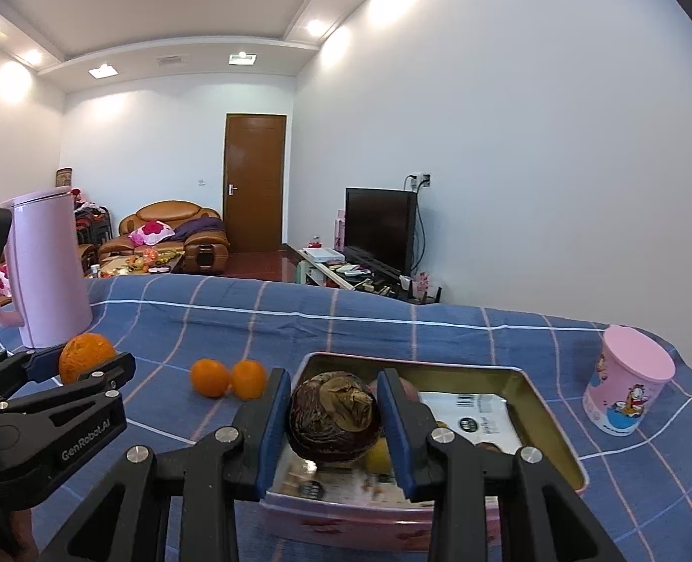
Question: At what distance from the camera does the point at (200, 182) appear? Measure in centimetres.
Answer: 367.4

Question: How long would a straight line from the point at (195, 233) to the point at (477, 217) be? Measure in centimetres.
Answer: 298.5

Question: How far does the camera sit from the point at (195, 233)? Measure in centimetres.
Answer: 314.7

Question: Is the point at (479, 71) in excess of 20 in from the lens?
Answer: Yes.

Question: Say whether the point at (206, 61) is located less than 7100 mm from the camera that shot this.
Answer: Yes.

